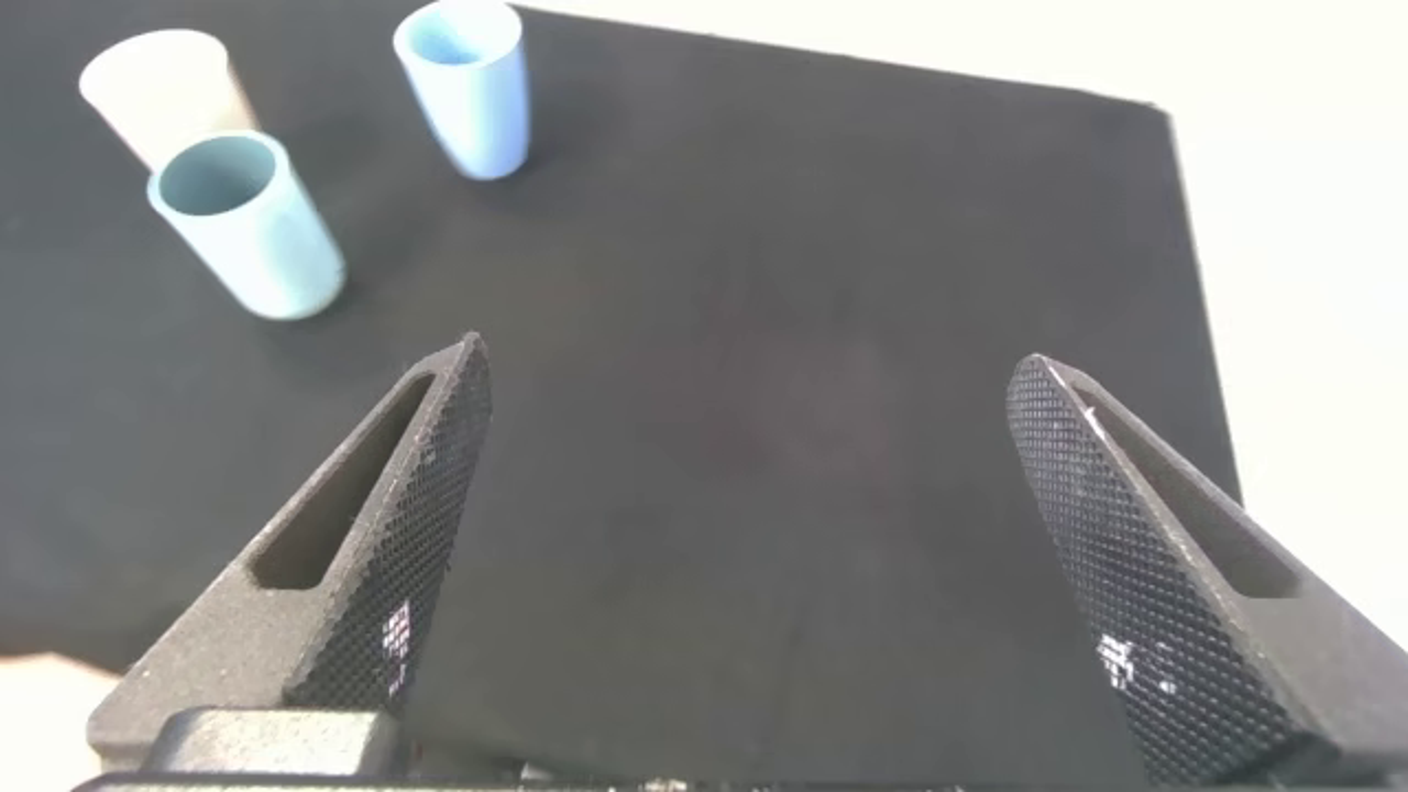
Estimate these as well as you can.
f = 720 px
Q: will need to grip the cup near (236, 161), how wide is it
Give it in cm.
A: 7.4cm.
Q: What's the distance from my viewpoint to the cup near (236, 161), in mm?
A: 422mm.
